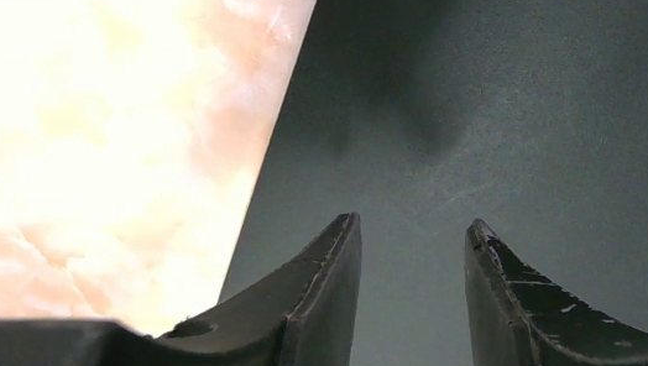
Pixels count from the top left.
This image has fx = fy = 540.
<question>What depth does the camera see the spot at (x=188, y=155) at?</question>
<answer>I'd estimate 176 millimetres.</answer>
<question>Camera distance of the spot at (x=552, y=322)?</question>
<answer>The depth is 75 millimetres.</answer>
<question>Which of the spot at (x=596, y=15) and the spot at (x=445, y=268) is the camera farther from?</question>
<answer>The spot at (x=445, y=268) sits farther back.</answer>
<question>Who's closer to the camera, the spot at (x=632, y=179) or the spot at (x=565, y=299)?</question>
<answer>Looks like the spot at (x=565, y=299).</answer>
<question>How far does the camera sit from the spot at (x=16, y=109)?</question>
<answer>Its depth is about 172 millimetres.</answer>
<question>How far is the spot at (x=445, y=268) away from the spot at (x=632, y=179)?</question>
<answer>It comes to 72 millimetres.</answer>
